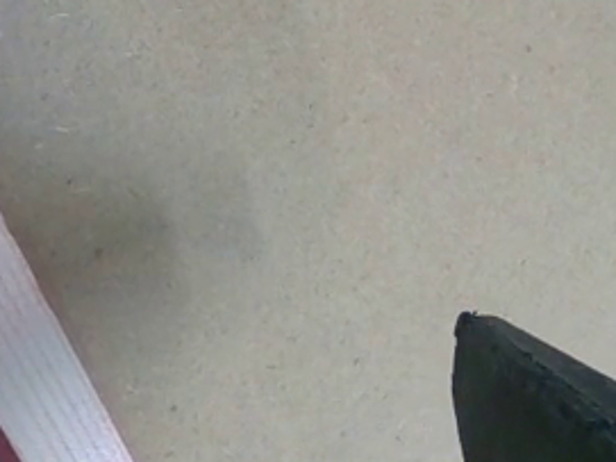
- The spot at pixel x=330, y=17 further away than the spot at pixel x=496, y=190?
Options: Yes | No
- No
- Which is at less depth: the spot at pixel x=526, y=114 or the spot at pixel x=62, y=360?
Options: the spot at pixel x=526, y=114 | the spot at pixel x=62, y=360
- the spot at pixel x=62, y=360
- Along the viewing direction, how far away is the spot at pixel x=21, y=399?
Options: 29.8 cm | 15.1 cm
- 15.1 cm
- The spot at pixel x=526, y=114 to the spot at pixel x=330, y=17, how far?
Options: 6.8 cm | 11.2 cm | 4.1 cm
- 6.8 cm
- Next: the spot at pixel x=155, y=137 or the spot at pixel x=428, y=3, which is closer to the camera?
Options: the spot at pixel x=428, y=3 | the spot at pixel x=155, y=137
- the spot at pixel x=155, y=137
